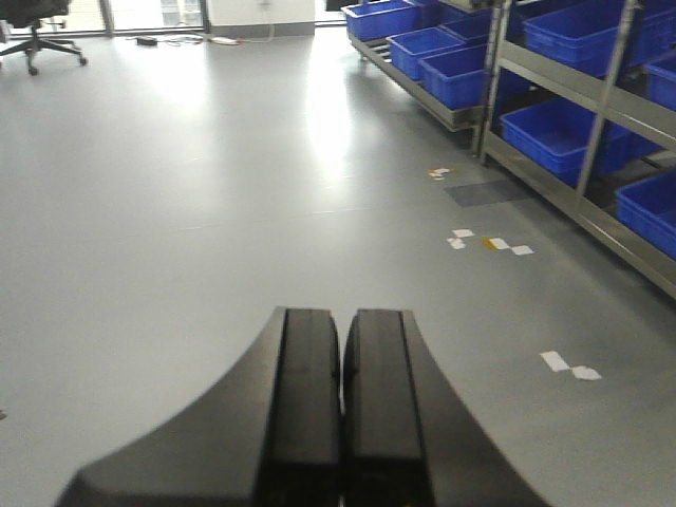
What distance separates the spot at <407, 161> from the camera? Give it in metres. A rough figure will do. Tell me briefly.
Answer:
Roughly 2.5 metres.
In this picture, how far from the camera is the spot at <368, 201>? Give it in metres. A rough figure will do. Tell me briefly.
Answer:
About 2.2 metres from the camera.
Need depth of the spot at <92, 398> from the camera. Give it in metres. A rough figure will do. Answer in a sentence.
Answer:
The spot at <92, 398> sits about 1.3 metres away.
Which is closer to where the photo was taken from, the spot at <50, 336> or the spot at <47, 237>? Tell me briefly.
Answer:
Looks like the spot at <50, 336>.
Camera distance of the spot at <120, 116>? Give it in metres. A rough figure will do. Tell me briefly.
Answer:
Depth: 3.0 metres.
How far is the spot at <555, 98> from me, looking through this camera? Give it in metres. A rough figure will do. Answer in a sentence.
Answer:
Its depth is about 2.1 metres.
